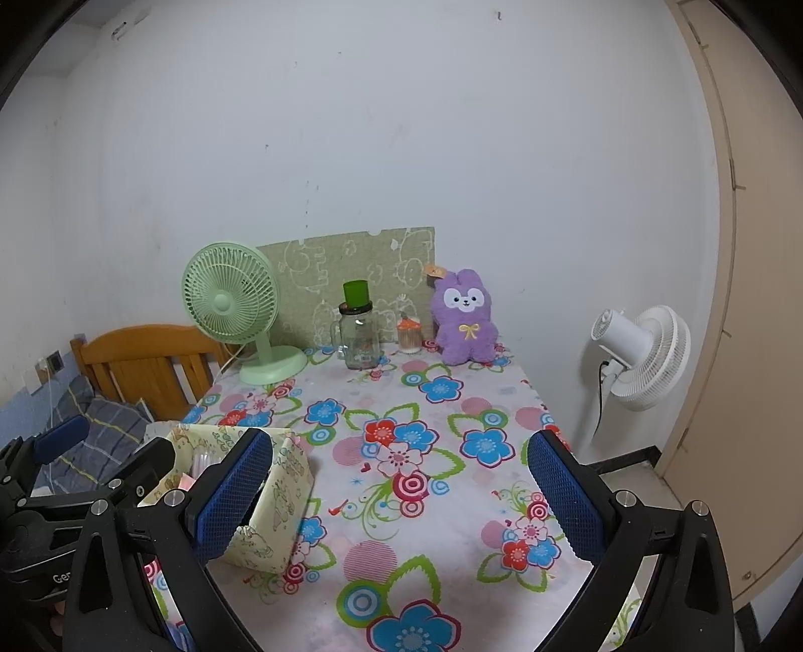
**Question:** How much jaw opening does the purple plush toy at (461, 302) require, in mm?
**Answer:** around 119mm

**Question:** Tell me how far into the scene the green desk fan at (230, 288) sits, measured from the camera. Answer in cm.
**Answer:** around 50.8cm

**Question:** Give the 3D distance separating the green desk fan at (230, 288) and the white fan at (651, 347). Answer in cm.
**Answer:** around 94.0cm

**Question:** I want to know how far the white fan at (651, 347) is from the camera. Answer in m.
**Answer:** around 0.571m

